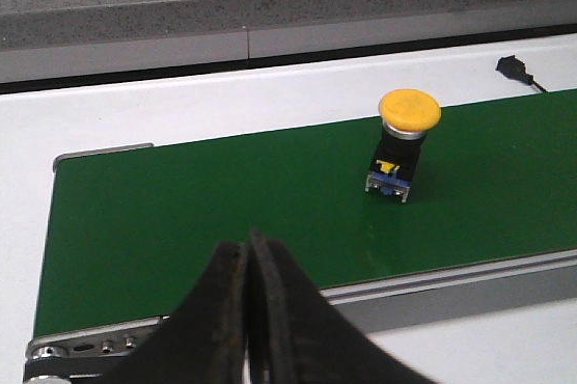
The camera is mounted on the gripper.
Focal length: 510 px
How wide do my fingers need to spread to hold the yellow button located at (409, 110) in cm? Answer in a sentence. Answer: That'd be about 3.6cm.
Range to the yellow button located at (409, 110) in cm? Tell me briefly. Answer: 31.0cm, roughly.
